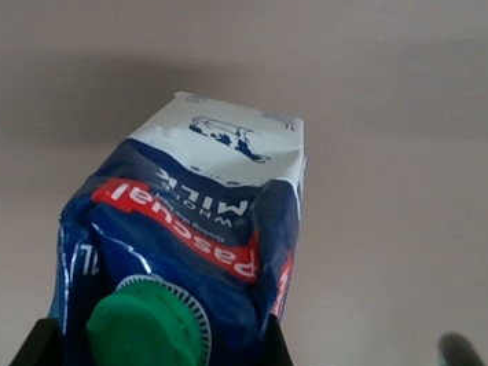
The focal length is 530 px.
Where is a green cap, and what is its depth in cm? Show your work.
Pixel: (147, 343)
Endpoints: (87, 328), (203, 363)
Apparent size = √((203 − 87)² + (363 − 328)²) = 121 px
True size ≈ 3.0 cm
Distance from the camera = focal length × true size / apparent size = 530 × 3.0 / 121 = 13.1 cm
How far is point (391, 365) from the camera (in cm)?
61.7
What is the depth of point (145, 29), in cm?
47.3
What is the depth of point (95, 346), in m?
0.135
